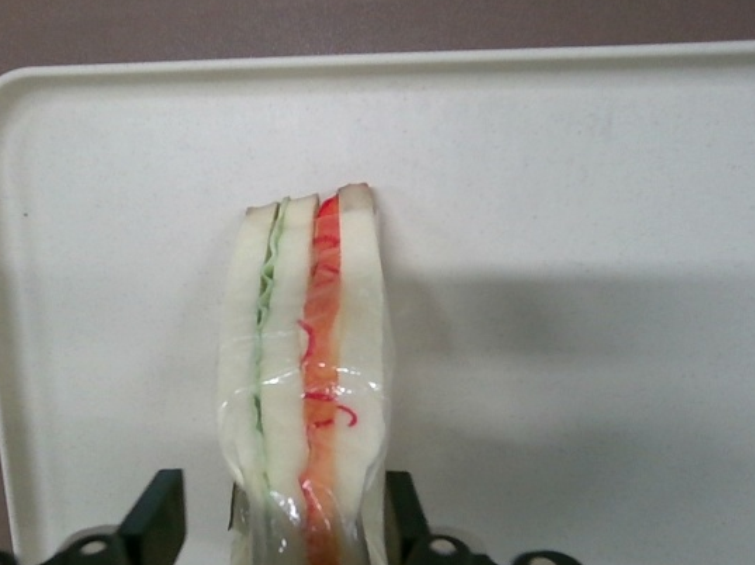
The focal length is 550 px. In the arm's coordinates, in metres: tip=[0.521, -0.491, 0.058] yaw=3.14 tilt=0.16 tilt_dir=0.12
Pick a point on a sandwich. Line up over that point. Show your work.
Sandwich: at (301, 366)
Going straight down, the gripper lands at: (286, 492)
Error right in the image ~ 0.007 m
Error up in the image ~ 0.042 m
Image right, in the arm's axes = (cos(yaw), sin(yaw)) = (cos(3.14), sin(3.14)) = (-1.000, 0.002)
Image up, in the arm's axes = (-sin(yaw), cos(yaw)) = (-0.002, -1.000)
Move = error right * image right + error up * image up = 0.007 * (-1.000, 0.002) + 0.042 * (-0.002, -1.000) = (-0.007, -0.042) m
Target = tip + move = (0.521, -0.491) + (-0.007, -0.042) = (0.514, -0.533) m
Length of the move = sqrt((-0.007)**2 + (-0.042)**2) = 0.043 m
Lined up already (within 0.02 m)? 0.043 >= 0.02, so no
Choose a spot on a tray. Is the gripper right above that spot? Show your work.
Tray: at (577, 184)
Going straight down, the gripper lands at: (286, 492)
Error right in the image ~ 0.089 m
Error up in the image ~ 0.090 m
Image right, in the arm's axes = (cos(yaw), sin(yaw)) = (cos(3.14), sin(3.14)) = (-1.000, 0.002)
Image up, in the arm's axes = (-sin(yaw), cos(yaw)) = (-0.002, -1.000)
Move = error right * image right + error up * image up = 0.089 * (-1.000, 0.002) + 0.090 * (-0.002, -1.000) = (-0.089, -0.090) m
Target = tip + move = (0.521, -0.491) + (-0.089, -0.090) = (0.432, -0.581) m
Length of the move = sqrt((-0.089)**2 + (-0.090)**2) = 0.127 m
Lined up (within 0.02 m)? 0.127 >= 0.02, so no
